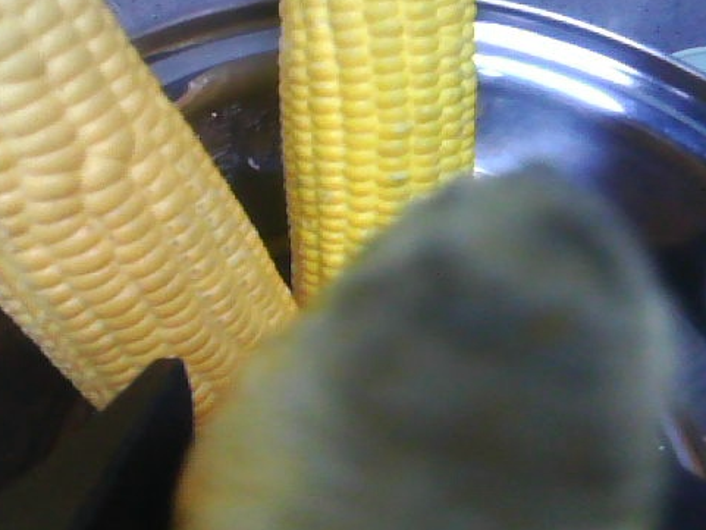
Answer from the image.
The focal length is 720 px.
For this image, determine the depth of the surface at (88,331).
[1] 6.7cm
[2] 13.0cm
2

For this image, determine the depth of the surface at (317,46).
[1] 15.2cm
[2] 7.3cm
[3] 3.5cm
1

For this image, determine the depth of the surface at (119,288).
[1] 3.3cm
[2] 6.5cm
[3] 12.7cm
3

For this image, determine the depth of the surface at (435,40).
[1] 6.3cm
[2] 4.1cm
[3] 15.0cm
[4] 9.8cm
3

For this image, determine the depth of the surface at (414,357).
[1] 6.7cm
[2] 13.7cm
1

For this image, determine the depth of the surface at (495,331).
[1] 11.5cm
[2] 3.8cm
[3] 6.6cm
3

